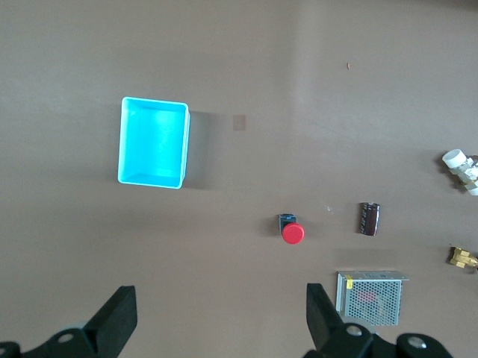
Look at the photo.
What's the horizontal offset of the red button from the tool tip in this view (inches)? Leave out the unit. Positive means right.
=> 3.9
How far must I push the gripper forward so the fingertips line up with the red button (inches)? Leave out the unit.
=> 13.1
